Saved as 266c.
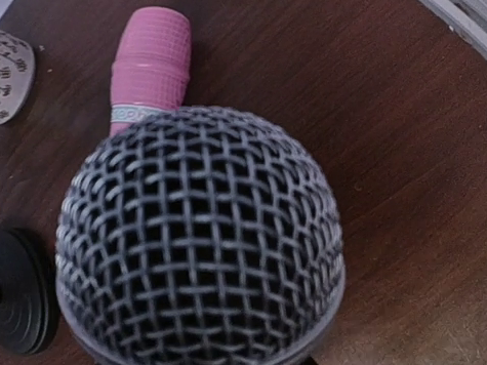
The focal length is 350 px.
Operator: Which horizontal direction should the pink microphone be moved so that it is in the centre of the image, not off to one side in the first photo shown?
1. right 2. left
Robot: 1. right
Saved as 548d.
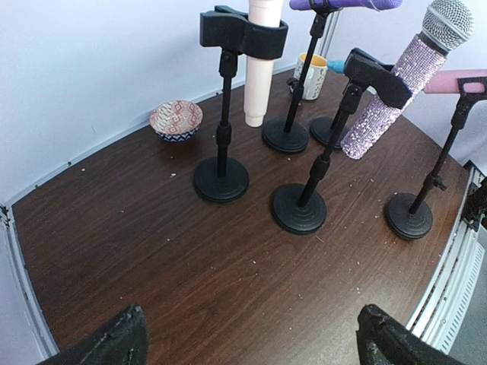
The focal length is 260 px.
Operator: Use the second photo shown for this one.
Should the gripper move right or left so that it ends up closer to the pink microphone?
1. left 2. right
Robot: 2. right
